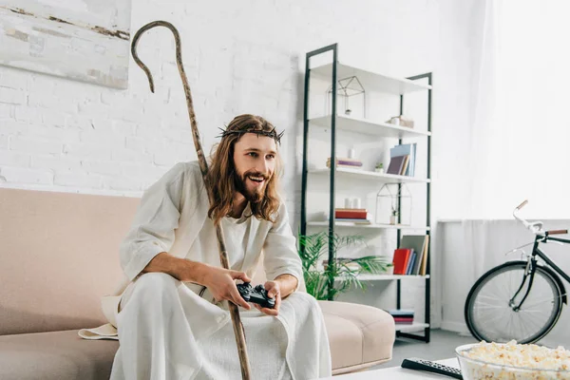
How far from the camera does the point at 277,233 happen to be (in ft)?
6.84

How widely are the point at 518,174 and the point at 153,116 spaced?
2.81 metres

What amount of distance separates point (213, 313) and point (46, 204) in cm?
92

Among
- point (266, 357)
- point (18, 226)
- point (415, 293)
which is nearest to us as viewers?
point (266, 357)

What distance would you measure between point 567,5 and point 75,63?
3.54 metres

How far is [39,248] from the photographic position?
209 cm

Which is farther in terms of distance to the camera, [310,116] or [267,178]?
[310,116]

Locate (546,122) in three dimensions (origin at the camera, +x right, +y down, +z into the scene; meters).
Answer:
(1.94, -0.50, 4.20)

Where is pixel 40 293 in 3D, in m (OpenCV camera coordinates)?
(-0.88, 0.37, 2.03)

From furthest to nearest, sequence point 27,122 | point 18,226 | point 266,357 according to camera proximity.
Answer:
point 27,122, point 18,226, point 266,357

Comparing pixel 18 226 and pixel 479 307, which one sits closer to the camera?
pixel 18 226

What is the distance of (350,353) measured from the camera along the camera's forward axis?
2.18 metres

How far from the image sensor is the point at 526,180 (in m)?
4.25

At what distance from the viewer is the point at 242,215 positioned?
2.01 m

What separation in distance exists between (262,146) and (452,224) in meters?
3.09

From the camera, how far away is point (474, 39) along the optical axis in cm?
482

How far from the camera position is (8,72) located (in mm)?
2455

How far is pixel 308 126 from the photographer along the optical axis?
12.2ft

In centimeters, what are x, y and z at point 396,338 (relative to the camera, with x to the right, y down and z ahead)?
(81, 108, 411)

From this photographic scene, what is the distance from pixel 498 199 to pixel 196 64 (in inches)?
99.8

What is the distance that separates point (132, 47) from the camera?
6.79ft

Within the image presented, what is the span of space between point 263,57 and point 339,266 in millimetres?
1375
